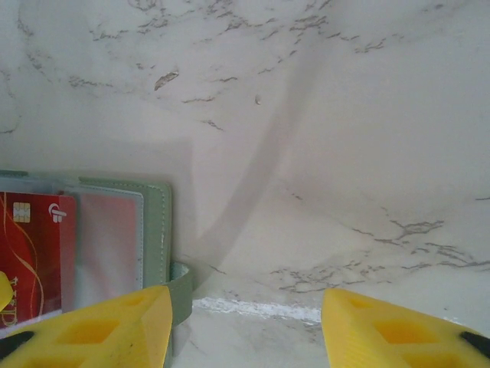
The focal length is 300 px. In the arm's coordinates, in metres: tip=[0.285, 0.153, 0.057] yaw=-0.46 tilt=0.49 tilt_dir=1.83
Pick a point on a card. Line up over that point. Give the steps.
Card: at (38, 222)
Spot straight below the gripper: (281, 259)
Error right in the image ≈ -0.130 m
Error up in the image ≈ 0.012 m
Image right, in the arm's axes = (cos(yaw), sin(yaw)) = (cos(-0.46), sin(-0.46)) = (0.896, -0.444)
Image up, in the arm's axes = (-sin(yaw), cos(yaw)) = (0.444, 0.896)
Move = error right × image right + error up × image up = -0.130 × (0.896, -0.444) + 0.012 × (0.444, 0.896) = (-0.111, 0.068) m
Goal = tip + move = (0.285, 0.153) + (-0.111, 0.068) = (0.174, 0.221) m
Length of the move = √((-0.111)² + 0.068²) = 0.130 m
Lined up already (within 0.02 m)? 0.130 ≥ 0.02, so no
